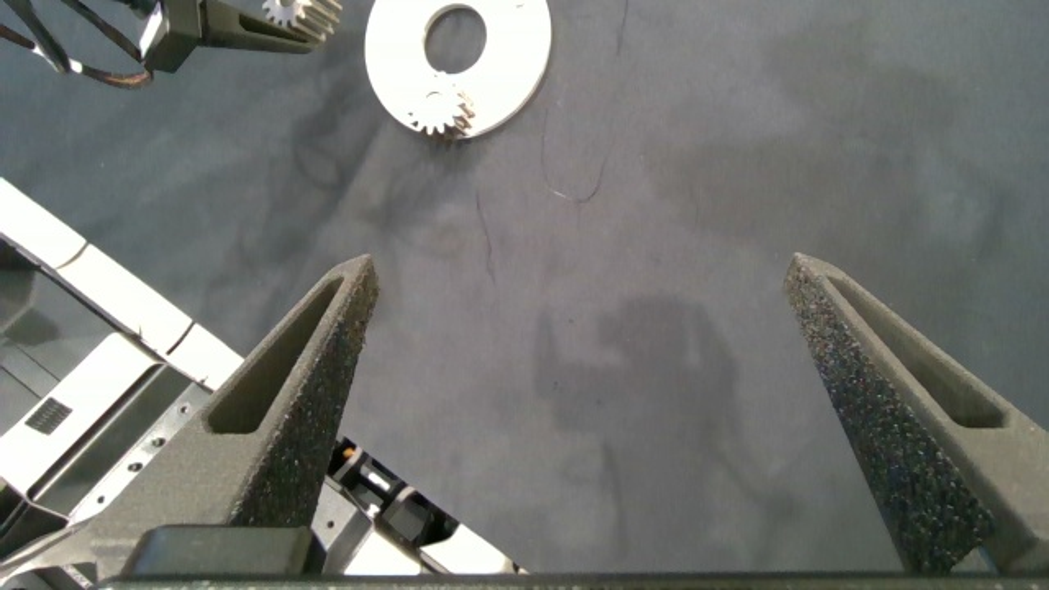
To grasp the small silvery planetary gear near (x=443, y=113), the gripper must open about 0.036 m.
